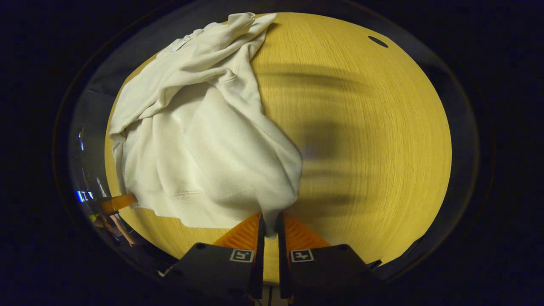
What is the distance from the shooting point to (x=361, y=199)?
128 mm

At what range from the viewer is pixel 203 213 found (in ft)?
0.45

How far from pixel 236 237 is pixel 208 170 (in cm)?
8.0

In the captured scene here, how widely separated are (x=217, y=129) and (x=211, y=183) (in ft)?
0.20

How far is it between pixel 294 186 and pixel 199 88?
166mm

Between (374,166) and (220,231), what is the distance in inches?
8.31

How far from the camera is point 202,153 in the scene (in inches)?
5.09

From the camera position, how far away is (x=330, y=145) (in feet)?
0.43

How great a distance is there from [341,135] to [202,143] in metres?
0.15

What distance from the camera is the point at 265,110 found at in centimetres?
13.7

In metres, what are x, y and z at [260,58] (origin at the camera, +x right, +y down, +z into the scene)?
(-0.016, -0.152, 0.139)

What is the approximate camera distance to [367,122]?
12.5 centimetres

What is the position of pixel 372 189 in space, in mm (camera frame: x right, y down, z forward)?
(121, 45, 126)

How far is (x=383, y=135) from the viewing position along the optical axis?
12.2 centimetres

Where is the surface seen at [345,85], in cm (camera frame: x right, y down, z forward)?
(9.0, -9.8, 12.7)

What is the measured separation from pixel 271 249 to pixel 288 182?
11.2 centimetres

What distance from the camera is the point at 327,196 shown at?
0.13 meters

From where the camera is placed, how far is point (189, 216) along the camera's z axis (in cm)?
13.6
